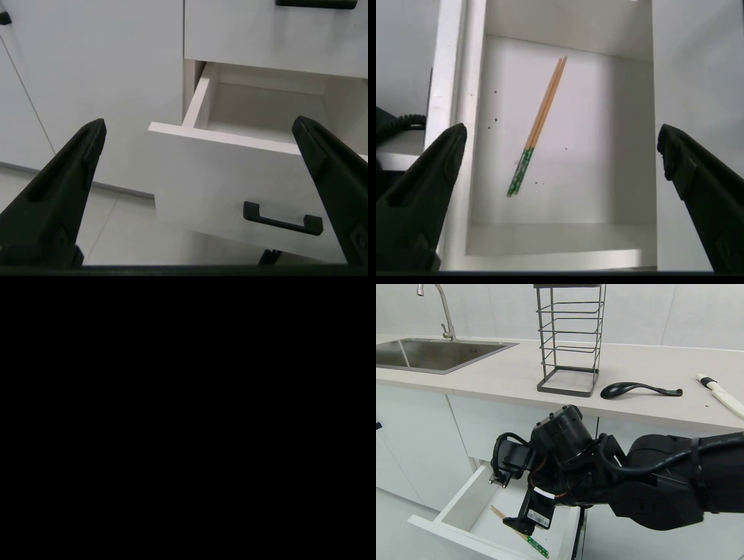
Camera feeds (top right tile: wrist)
Prompt: Let me know the depth of the open drawer at [609, 153]. Tell me briefly.
Response: The open drawer at [609, 153] lies at roughly 0.421 m from the camera.

Prompt: How far away does the surface at [579, 129] sit from the point where this was shot? Tell me briefly.
Response: The estimated depth of the surface at [579, 129] from the camera is 0.411 m.

Prompt: depth of the surface at [453, 99]
Tell me briefly.
Response: The z-distance from the camera to the surface at [453, 99] is 0.202 m.

Prompt: What's the depth of the surface at [478, 73] in this frame? Tell me briefly.
Response: The z-distance from the camera to the surface at [478, 73] is 0.244 m.

